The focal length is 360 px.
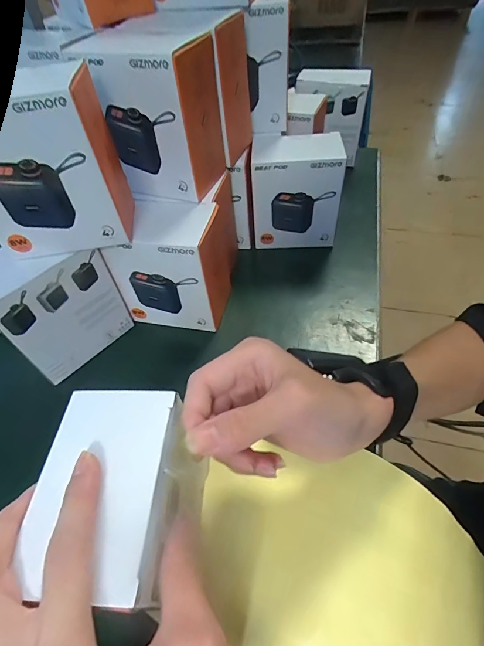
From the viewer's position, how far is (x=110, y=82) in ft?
0.886

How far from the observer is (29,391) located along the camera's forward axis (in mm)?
370

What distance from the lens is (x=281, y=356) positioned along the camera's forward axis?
20.7 centimetres

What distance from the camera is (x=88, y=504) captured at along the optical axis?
6.42 inches

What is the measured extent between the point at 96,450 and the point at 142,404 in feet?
0.106

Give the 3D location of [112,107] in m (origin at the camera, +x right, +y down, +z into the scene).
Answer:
(-0.104, -0.173, 0.285)

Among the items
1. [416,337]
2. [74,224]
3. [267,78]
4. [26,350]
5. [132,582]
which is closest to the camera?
[132,582]

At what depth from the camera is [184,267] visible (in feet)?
1.006

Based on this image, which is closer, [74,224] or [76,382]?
[74,224]

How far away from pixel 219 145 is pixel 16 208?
0.595 feet

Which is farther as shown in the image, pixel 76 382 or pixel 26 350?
pixel 76 382

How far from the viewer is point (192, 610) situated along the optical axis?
0.506 ft

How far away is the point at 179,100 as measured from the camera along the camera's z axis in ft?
0.851

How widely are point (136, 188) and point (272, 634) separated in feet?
1.180

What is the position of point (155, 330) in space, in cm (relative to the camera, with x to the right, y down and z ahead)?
(-9.5, 0.8, 38.9)

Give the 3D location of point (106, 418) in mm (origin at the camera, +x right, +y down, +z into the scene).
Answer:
(-75, 53, 197)

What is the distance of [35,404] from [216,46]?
0.371m

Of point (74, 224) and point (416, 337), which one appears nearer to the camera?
point (74, 224)

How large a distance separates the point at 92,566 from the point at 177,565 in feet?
0.130

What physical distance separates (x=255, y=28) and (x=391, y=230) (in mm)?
1451

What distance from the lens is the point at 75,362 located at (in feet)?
1.139

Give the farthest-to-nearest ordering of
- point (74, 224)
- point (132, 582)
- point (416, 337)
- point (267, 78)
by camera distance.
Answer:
point (416, 337), point (267, 78), point (74, 224), point (132, 582)

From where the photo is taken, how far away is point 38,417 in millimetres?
364
